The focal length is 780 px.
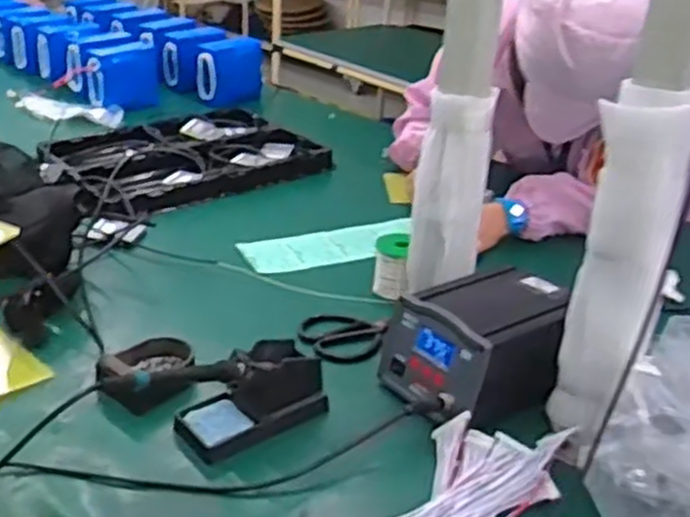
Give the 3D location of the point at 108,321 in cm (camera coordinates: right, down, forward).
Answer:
(-31.9, 8.5, 103.1)

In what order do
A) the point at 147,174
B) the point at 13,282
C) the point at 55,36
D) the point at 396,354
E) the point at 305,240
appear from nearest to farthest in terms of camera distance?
the point at 396,354 → the point at 13,282 → the point at 305,240 → the point at 147,174 → the point at 55,36

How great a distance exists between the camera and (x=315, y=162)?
4.576 ft

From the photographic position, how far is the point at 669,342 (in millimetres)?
731

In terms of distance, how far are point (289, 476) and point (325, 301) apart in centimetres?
34.1

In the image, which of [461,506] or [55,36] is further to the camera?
[55,36]

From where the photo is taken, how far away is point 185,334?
3.371 feet

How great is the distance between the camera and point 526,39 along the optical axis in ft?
3.345

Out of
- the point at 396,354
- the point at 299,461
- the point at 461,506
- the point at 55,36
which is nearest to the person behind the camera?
the point at 461,506

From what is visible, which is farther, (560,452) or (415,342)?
(415,342)

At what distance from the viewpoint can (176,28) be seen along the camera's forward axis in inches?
71.07

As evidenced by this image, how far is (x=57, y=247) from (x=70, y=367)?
0.217 meters

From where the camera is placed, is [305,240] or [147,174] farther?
[147,174]

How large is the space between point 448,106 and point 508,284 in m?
0.201

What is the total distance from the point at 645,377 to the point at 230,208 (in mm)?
747

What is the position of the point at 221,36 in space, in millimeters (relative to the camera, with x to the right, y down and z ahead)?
(-285, -509, 1741)

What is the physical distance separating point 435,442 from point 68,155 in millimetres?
896

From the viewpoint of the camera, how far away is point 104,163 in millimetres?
1334

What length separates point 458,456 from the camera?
0.743 meters

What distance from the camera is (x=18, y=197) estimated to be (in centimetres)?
107.2

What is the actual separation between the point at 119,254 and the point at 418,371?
506 mm

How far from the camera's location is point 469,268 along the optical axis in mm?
869

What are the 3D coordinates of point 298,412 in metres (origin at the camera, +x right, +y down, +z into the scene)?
(-0.049, 0.156, 0.802)
